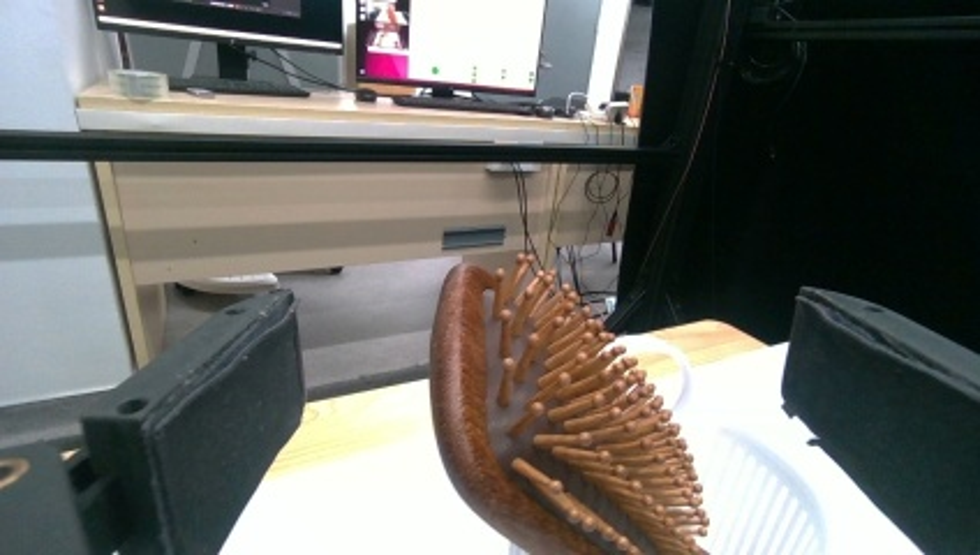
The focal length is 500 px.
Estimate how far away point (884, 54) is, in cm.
105.9
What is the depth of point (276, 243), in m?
1.28
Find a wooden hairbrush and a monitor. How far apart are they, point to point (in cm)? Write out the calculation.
Wooden hairbrush: pixel (569, 463), depth ≈ 11.8 cm
Monitor: pixel (447, 47), depth ≈ 156.2 cm
Difference in the image plane ≈ 77.9 cm
Depth difference = 156.2 − 11.8 = 144.4 cm
Total distance = √(difference in the image plane² + depth difference²) = √(77.9² + 144.4²) = 164.1 cm
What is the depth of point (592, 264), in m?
2.02
